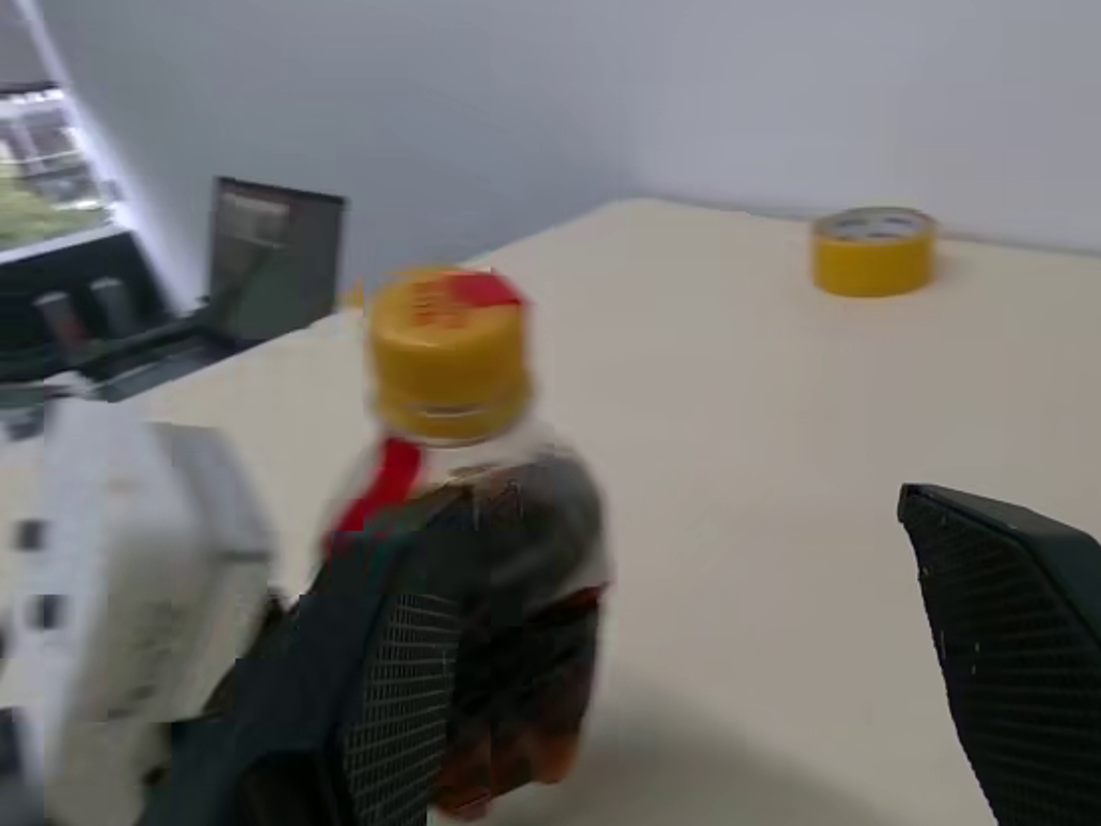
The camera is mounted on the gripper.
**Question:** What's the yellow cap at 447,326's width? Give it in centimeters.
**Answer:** Roughly 2.7 cm.

